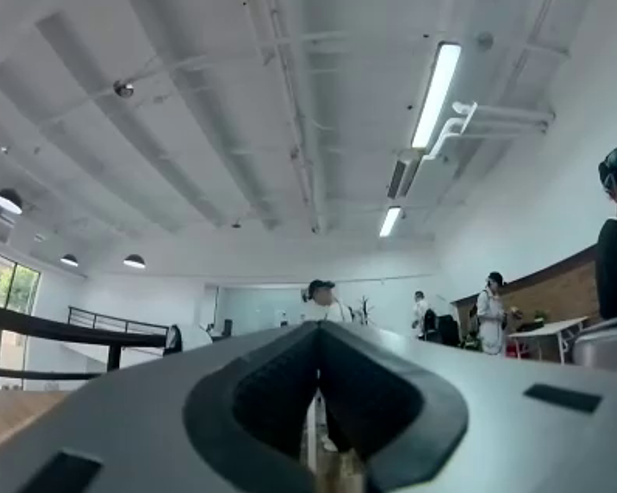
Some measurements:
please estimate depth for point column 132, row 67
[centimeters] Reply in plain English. The z-distance from the camera to point column 132, row 67 is 191 cm.
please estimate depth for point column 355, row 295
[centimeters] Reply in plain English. The z-distance from the camera to point column 355, row 295 is 520 cm.
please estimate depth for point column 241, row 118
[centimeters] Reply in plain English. The z-distance from the camera to point column 241, row 118 is 275 cm.
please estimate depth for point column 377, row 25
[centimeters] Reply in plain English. The z-distance from the camera to point column 377, row 25 is 150 cm.
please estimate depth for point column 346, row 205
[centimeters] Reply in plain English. The z-distance from the camera to point column 346, row 205 is 459 cm.
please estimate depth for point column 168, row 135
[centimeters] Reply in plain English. The z-distance from the camera to point column 168, row 135 is 307 cm.
